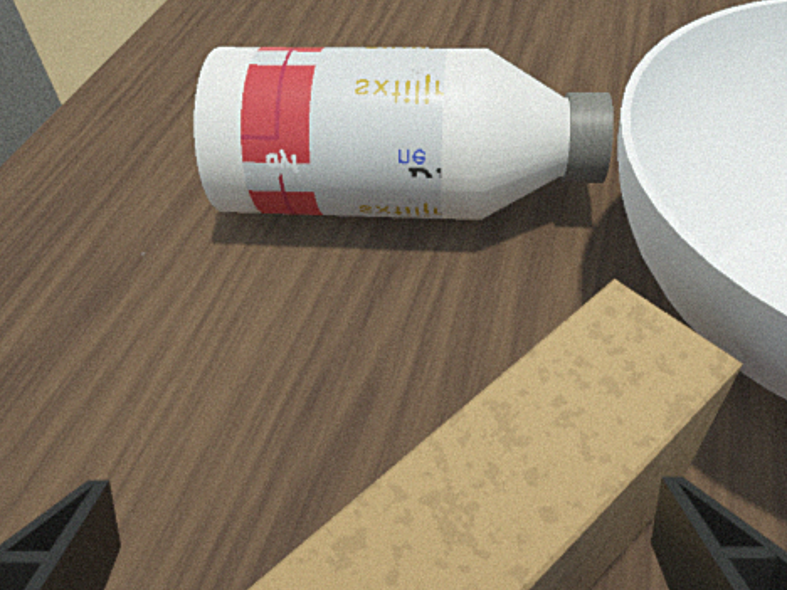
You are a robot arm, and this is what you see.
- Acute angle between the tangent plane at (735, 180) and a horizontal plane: 47 degrees
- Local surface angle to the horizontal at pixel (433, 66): 3 degrees
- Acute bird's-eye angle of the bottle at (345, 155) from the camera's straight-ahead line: 81 degrees
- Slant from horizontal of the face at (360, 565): 0 degrees
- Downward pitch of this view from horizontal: 50 degrees
